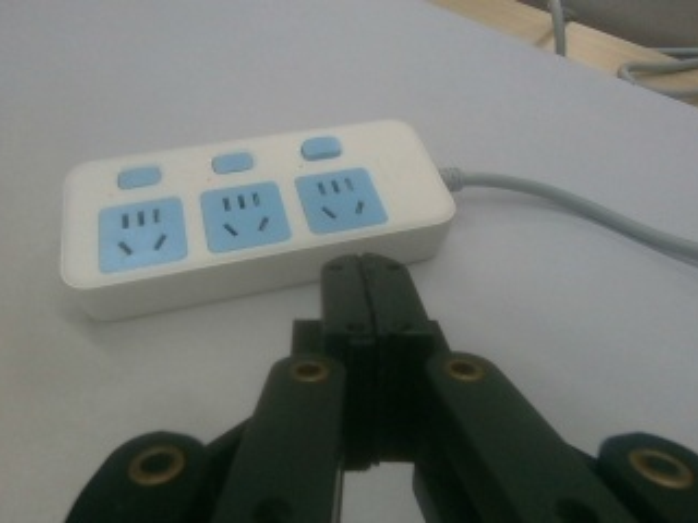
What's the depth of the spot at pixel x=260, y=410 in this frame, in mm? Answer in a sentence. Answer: The spot at pixel x=260, y=410 has a depth from the camera of 64 millimetres.
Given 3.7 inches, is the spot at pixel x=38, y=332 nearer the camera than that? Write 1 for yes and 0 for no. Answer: 0
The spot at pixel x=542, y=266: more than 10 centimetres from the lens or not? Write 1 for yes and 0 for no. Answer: 1
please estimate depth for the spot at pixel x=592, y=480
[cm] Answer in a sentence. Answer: The estimated depth of the spot at pixel x=592, y=480 from the camera is 5.3 centimetres.
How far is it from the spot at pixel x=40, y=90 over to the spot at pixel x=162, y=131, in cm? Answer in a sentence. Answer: The Euclidean distance from the spot at pixel x=40, y=90 to the spot at pixel x=162, y=131 measures 8.7 centimetres.
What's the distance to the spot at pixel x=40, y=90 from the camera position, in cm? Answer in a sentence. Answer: The depth of the spot at pixel x=40, y=90 is 27.6 centimetres.
